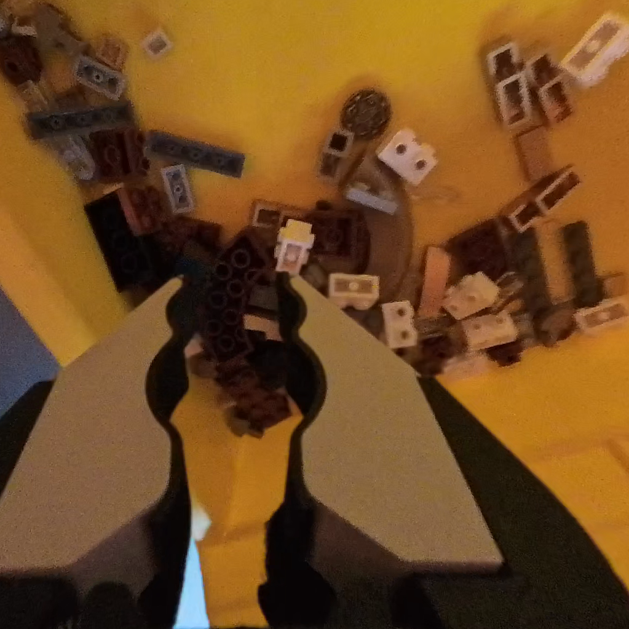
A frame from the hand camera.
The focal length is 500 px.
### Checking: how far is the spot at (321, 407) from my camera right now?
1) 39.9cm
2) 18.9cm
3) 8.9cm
3

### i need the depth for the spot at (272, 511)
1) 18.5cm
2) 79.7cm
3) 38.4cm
1

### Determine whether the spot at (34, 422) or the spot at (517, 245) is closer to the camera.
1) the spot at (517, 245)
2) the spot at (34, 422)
2

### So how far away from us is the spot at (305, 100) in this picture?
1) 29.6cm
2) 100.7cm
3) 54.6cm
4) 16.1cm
4

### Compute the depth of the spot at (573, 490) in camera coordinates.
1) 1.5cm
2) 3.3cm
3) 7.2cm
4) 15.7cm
4

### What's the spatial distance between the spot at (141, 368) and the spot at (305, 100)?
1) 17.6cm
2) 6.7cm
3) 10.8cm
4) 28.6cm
3

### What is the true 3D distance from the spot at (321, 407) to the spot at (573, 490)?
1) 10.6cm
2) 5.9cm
1

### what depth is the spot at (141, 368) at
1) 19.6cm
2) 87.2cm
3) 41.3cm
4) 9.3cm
4

